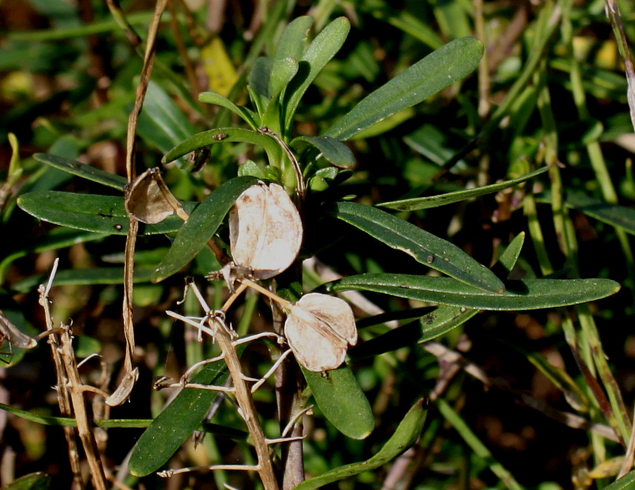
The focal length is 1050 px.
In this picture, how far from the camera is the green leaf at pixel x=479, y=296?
approximately 9.8 cm

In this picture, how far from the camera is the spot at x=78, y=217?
approximately 9.9 cm

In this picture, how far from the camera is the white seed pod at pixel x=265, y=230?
approximately 9.1 cm

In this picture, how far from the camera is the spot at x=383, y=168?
approximately 14.6 cm

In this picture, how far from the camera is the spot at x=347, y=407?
approximately 9.3 cm

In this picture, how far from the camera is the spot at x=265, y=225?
approximately 9.1 cm

